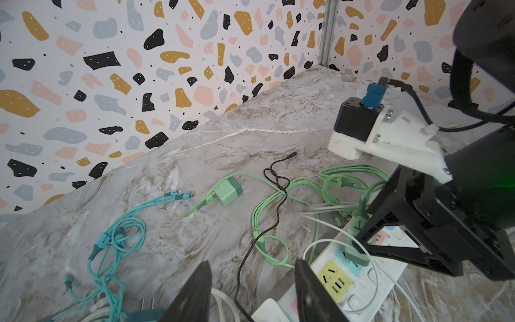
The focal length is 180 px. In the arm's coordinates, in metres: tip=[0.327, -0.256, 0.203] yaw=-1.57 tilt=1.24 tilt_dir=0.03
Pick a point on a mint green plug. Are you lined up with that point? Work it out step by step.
Mint green plug: pixel (356, 258)
Spot straight below the gripper: (267, 313)
Error right in the image ≈ 0.110 m
Error up in the image ≈ 0.046 m
Image right, in the arm's axes = (cos(yaw), sin(yaw)) = (cos(-1.57), sin(-1.57)) = (0.001, -1.000)
Image up, in the arm's axes = (-sin(yaw), cos(yaw)) = (1.000, 0.001)
Move = error right * image right + error up * image up = 0.110 * (0.001, -1.000) + 0.046 * (1.000, 0.001) = (0.046, -0.110) m
New position = tip + move = (0.327, -0.256) + (0.046, -0.110) = (0.373, -0.366) m
Distance to move = sqrt(0.046^2 + (-0.110)^2) = 0.119 m
Lined up (within 0.02 m)? 0.119 >= 0.02, so no
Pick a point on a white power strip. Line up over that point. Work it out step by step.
White power strip: pixel (370, 281)
Spot straight below the gripper: (267, 313)
Error right in the image ≈ 0.127 m
Error up in the image ≈ 0.028 m
Image right, in the arm's axes = (cos(yaw), sin(yaw)) = (cos(-1.57), sin(-1.57)) = (0.001, -1.000)
Image up, in the arm's axes = (-sin(yaw), cos(yaw)) = (1.000, 0.001)
Move = error right * image right + error up * image up = 0.127 * (0.001, -1.000) + 0.028 * (1.000, 0.001) = (0.028, -0.127) m
New position = tip + move = (0.327, -0.256) + (0.028, -0.127) = (0.355, -0.383) m
Distance to move = sqrt(0.028^2 + (-0.127)^2) = 0.130 m
Lined up already (within 0.02 m)? 0.130 >= 0.02, so no
